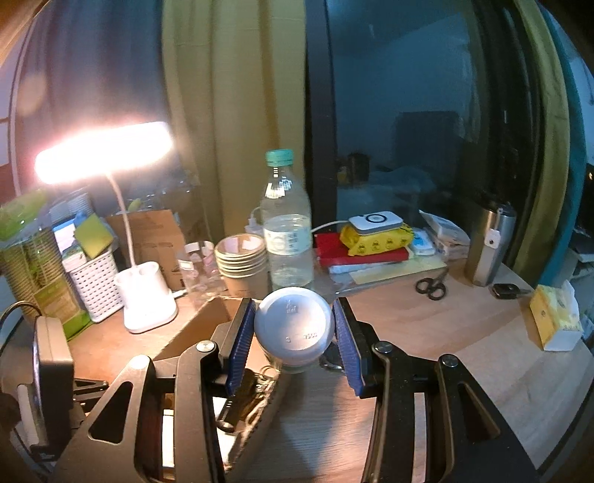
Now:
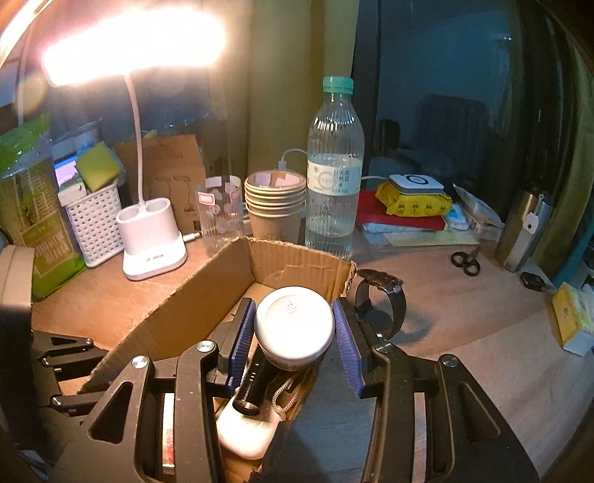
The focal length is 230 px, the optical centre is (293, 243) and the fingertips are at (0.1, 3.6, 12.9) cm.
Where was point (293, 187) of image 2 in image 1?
[255, 251]
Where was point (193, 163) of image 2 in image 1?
[173, 232]
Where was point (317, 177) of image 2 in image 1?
[271, 241]
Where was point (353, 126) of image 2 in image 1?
[296, 193]
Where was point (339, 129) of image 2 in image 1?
[284, 197]
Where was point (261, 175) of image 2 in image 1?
[230, 240]
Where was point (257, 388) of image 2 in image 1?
[232, 411]
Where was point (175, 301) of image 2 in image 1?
[172, 348]
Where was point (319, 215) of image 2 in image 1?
[279, 271]
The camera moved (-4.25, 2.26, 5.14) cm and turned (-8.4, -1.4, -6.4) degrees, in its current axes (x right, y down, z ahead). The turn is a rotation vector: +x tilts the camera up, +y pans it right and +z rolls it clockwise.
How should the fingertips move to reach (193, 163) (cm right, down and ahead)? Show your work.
Same point in image 1: (173, 232)
Lens distortion: too large to triangulate
Estimated depth ≈ 28.9 cm
Right of the camera ≈ -14.1 cm
Down from the camera ≈ -11.3 cm
Offset = (right, down, depth) - fingertips = (-14.1, -11.3, 28.9) - (0.1, 3.6, 12.9) = (-14.2, -14.9, 16.0) cm
Between the fingers? no
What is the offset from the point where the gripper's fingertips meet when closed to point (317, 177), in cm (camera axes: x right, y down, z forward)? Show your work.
Same point in image 1: (271, 241)
Lens distortion: small
Corrected for the turn = (271, 241) rotated by (8.4, 1.4, 6.4) degrees = (279, 205)
Disparity in x = 279 - 317 = -38 px
Pixels from centre = 279 - 293 = -14 px
Depth = (focal length * move right - pixels from centre * move ahead) / disparity = (230 * (-4.25) - (-14) * 5.14) / (-38) = (-977.5 - (-71.96)) / (-38) = -905.54 / (-38) = 23.8 cm
Right of the camera ≈ 2.5 cm
Down from the camera ≈ -7.1 cm
Offset = (right, down, depth) - fingertips = (2.5, -7.1, 23.8) - (0.1, 3.6, 12.9) = (2.4, -10.7, 10.9) cm
Between the fingers? no
